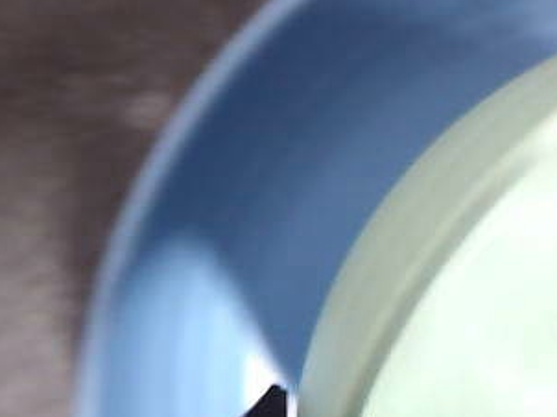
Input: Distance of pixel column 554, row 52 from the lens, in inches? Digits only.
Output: 6.4
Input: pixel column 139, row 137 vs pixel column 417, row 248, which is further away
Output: pixel column 139, row 137
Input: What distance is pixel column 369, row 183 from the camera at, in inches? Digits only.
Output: 6.3
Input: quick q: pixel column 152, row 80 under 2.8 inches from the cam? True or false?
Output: false
